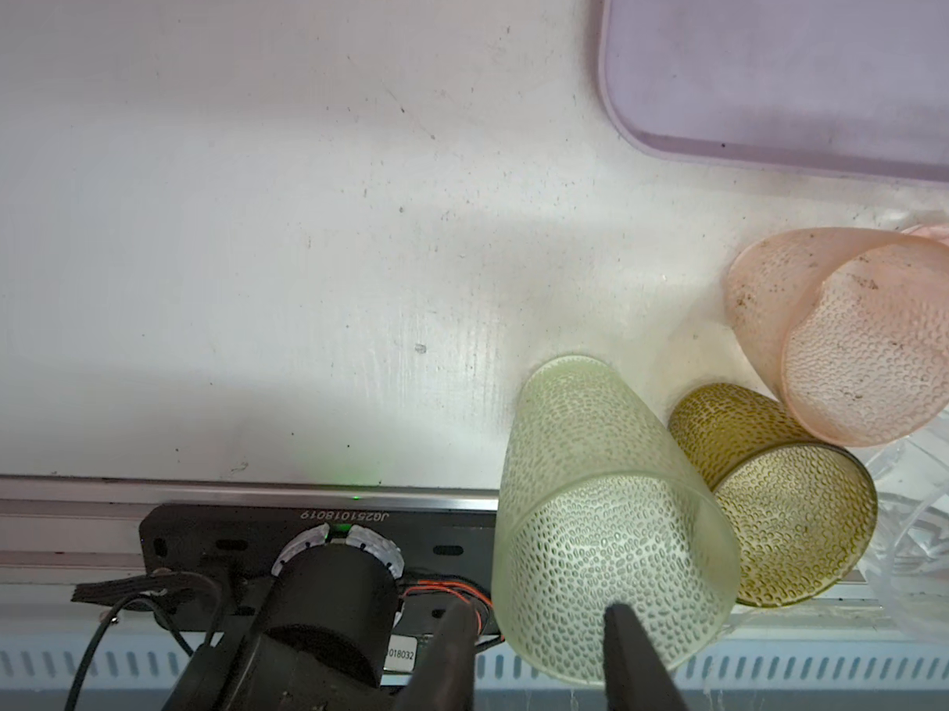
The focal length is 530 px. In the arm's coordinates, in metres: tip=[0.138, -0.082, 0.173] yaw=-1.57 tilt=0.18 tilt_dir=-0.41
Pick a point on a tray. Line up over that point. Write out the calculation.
Tray: pixel (849, 26)
Spot straight below the gripper: (506, 341)
Offset right in the picture ≈ 0.146 m
Offset up in the picture ≈ 0.128 m
Picture right, in the arm's axes = (cos(yaw), sin(yaw)) = (cos(-1.57), sin(-1.57)) = (0.001, -1.000)
Picture up, in the arm's axes = (-sin(yaw), cos(yaw)) = (1.000, 0.001)
Move = offset right * picture right + offset up * picture up = 0.146 * (0.001, -1.000) + 0.128 * (1.000, 0.001) = (0.128, -0.146) m
Target = tip + move = (0.138, -0.082) + (0.128, -0.146) = (0.266, -0.228) m
Length of the move = sqrt(0.128^2 + (-0.146)^2) = 0.194 m
Already lined up (within 0.02 m)? 0.194 >= 0.02, so no
